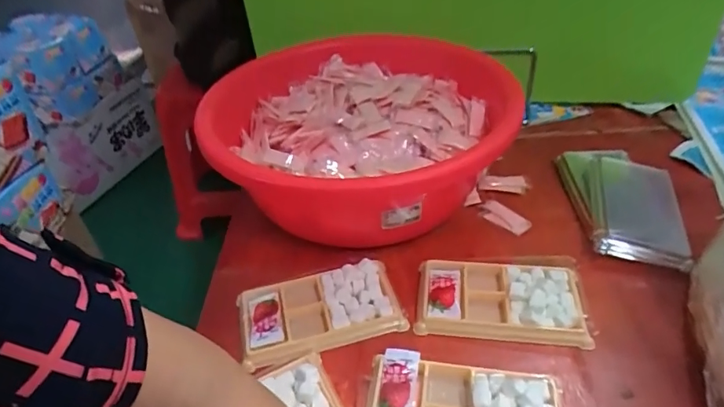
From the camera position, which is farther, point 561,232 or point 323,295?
point 561,232

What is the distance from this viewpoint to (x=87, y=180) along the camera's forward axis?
5.521ft

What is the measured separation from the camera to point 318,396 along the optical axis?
0.34 meters

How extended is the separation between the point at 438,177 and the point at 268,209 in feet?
0.53

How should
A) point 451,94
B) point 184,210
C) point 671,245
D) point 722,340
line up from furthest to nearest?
point 184,210
point 451,94
point 671,245
point 722,340

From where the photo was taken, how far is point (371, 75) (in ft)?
1.81

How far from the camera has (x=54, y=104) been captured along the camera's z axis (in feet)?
5.09

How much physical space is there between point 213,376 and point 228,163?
19.5cm

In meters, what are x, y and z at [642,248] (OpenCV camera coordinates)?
(0.247, 0.040, 0.411)

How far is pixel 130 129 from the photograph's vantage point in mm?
1760

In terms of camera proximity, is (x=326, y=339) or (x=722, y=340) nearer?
(x=722, y=340)

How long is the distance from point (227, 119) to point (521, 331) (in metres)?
0.36

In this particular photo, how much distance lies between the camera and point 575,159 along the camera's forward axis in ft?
1.68

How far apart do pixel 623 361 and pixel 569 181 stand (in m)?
0.20

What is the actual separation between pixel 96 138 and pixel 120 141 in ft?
0.27

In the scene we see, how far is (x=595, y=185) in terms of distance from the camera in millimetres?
478

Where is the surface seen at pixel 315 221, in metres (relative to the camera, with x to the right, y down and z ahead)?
(-0.042, 0.017, 0.418)

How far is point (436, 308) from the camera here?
0.39 meters

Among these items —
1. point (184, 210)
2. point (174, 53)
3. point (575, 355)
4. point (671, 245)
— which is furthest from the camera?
point (184, 210)

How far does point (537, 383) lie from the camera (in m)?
0.34

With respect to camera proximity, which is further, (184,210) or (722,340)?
(184,210)

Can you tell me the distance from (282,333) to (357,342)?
63 mm

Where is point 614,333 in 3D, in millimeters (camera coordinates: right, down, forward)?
(204, 105, 377)
